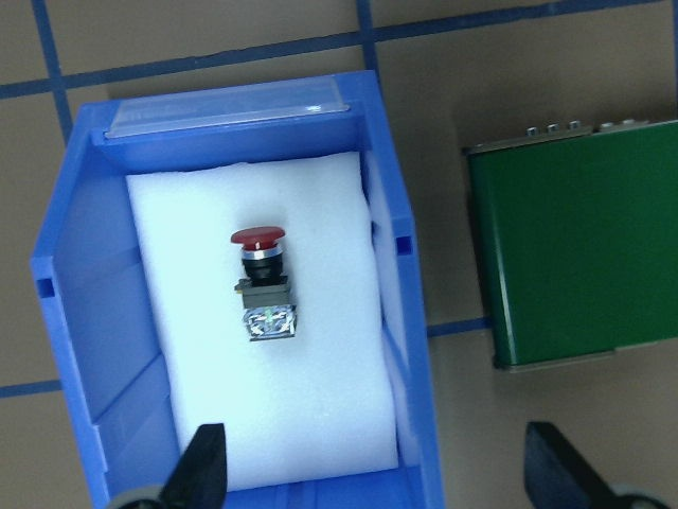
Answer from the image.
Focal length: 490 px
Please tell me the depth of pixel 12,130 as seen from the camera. Maybe 37 centimeters.
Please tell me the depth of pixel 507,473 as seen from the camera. Maybe 43 centimeters.
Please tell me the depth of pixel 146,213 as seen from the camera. Maybe 36 centimeters.
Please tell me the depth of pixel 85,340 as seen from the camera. Maybe 28 centimeters.
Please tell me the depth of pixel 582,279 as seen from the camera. Maybe 34 centimeters.
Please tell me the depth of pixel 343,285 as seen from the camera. Maybe 37 centimeters.
